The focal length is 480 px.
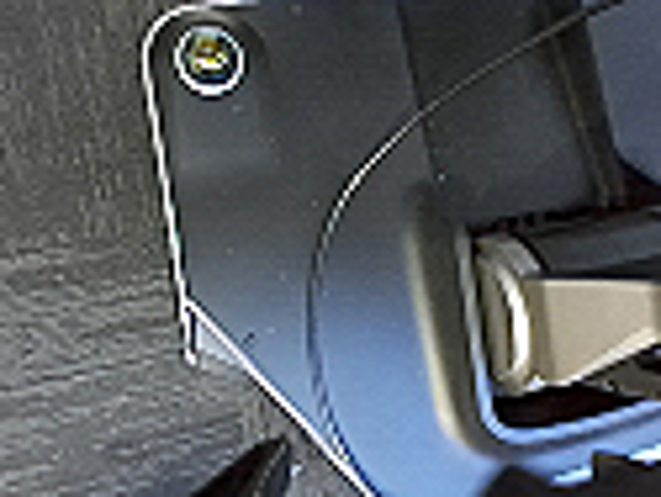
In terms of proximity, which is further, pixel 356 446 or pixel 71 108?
pixel 71 108

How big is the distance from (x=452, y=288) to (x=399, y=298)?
0.046 metres

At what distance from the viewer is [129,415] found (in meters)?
0.656

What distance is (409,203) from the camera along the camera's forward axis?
16.61 inches

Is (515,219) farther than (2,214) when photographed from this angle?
No

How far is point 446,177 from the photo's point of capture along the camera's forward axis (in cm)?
46.1

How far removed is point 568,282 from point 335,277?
0.183 m

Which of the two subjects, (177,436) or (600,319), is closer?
(600,319)

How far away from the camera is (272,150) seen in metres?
0.408

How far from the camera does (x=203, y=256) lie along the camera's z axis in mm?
390

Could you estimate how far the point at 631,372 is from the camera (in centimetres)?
30.6

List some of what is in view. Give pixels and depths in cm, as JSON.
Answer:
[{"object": "dark wood-grain floor", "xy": [29, 267], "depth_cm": 63.0}]

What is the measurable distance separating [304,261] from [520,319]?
0.581 ft

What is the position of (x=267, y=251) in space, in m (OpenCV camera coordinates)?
(-0.052, 0.002, 0.398)

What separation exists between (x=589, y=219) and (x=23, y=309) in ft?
2.206

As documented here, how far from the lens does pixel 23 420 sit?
2.069ft

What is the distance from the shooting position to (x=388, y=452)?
39.8cm

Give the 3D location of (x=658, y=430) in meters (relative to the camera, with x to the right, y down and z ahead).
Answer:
(0.309, 0.172, 0.428)
